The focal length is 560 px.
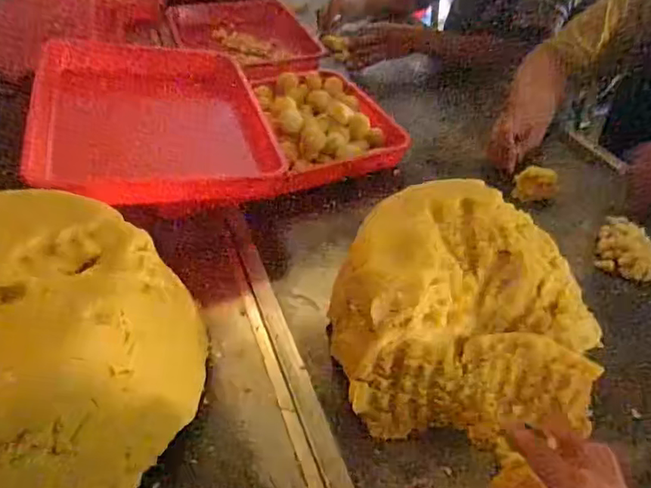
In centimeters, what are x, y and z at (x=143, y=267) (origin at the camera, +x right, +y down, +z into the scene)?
(-16.5, 2.1, 50.9)

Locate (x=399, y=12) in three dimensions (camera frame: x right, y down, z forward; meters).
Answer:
(0.164, -0.513, 1.241)

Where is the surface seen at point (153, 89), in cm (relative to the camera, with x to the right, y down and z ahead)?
(-28.6, -25.6, 92.9)

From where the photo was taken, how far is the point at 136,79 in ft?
3.029

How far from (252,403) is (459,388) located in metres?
0.201

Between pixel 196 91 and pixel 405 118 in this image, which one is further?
pixel 405 118

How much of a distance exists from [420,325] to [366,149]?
17.78 inches

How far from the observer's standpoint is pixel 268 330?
0.615 m

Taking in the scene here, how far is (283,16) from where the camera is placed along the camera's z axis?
4.002 feet

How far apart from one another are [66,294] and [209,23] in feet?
2.978

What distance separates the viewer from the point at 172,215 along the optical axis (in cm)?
75.0

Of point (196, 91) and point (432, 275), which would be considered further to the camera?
point (196, 91)

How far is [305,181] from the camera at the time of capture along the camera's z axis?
0.801 metres

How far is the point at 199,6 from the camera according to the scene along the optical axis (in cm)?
124.3

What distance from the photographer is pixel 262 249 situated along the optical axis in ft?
2.584

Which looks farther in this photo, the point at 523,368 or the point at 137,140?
the point at 137,140

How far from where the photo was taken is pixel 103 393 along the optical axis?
44.0 cm

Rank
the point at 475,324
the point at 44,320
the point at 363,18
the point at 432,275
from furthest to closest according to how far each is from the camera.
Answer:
the point at 363,18
the point at 475,324
the point at 432,275
the point at 44,320

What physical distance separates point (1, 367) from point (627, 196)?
0.834 meters

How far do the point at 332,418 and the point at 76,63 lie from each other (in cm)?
70.2

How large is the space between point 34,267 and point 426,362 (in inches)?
14.19

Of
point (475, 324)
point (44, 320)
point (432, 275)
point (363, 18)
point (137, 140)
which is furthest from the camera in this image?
point (363, 18)

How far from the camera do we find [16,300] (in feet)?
1.467
